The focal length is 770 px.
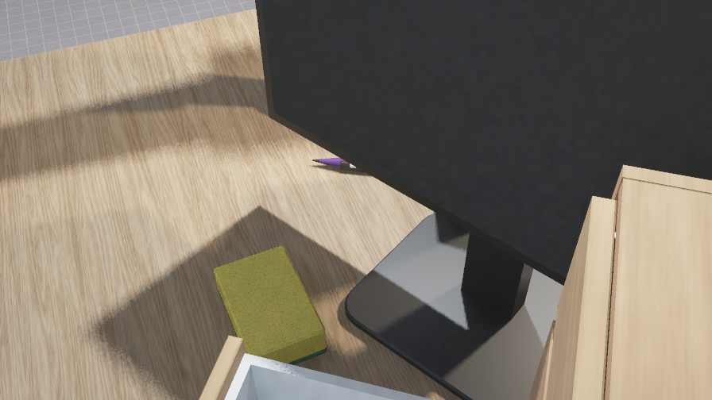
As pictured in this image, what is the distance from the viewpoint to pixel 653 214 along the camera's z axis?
0.360 meters

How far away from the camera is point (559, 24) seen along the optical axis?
0.472 m

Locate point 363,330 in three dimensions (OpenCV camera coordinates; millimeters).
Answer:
(7, 121, 710)

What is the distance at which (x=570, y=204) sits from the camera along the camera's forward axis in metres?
0.555

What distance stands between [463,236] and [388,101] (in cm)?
21.3

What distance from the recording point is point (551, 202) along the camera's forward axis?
0.567 metres

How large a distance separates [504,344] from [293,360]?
0.190 meters

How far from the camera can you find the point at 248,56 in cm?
100.7

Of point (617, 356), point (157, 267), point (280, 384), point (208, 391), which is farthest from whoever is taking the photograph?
point (157, 267)

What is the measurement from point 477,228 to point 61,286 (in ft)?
1.346

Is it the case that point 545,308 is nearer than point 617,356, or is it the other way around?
point 617,356

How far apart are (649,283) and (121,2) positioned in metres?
2.114

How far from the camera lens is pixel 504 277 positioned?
26.56 inches

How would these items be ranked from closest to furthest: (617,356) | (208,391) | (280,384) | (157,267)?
(617,356), (208,391), (280,384), (157,267)

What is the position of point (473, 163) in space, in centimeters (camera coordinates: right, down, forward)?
(9.2, -2.8, 59.9)

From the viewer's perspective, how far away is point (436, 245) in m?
0.771

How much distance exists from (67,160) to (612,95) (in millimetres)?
629

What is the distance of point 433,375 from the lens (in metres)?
0.672

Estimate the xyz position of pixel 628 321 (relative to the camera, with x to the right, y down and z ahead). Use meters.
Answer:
(0.114, 0.050, 0.319)

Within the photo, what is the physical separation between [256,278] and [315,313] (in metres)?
0.069

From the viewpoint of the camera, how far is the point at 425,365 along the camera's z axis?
2.222ft

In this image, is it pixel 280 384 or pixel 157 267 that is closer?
pixel 280 384

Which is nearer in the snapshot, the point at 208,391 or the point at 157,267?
the point at 208,391
